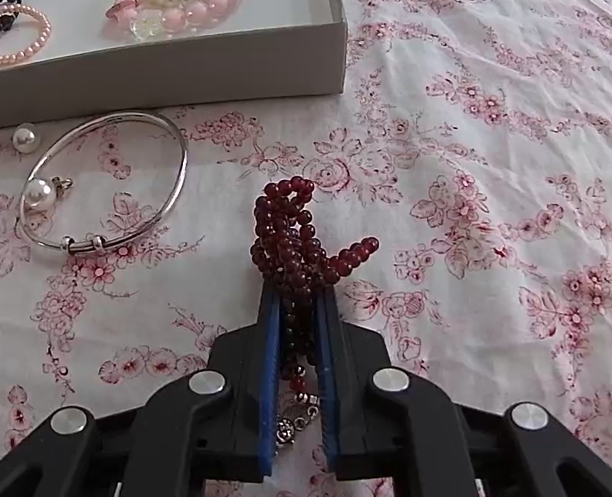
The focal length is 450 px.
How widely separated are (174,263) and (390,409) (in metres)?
0.09

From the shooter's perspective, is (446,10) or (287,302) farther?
(446,10)

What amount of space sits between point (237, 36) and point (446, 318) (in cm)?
12.0

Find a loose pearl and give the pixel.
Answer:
[24,137]

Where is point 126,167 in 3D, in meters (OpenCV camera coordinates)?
(-0.069, -0.030, 0.162)

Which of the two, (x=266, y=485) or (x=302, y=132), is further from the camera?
(x=302, y=132)

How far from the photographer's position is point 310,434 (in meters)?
0.11

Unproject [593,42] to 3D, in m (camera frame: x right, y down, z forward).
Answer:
(0.173, -0.115, 0.207)

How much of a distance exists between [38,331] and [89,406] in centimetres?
3.2

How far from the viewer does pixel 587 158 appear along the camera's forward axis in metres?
0.16

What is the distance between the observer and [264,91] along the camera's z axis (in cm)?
17.4

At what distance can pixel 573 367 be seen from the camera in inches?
4.57

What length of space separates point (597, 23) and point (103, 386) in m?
0.32

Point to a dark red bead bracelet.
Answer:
(299, 230)

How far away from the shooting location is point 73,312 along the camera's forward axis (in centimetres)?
13.0

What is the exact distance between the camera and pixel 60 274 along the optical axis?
0.14m

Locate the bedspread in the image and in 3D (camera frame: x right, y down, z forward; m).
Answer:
(554, 183), at (0.096, -0.022, 0.153)

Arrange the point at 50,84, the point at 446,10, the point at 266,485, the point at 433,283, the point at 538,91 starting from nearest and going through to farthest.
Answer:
the point at 266,485 < the point at 433,283 < the point at 50,84 < the point at 538,91 < the point at 446,10

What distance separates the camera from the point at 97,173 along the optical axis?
0.525ft

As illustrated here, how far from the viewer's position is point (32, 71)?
0.15 metres
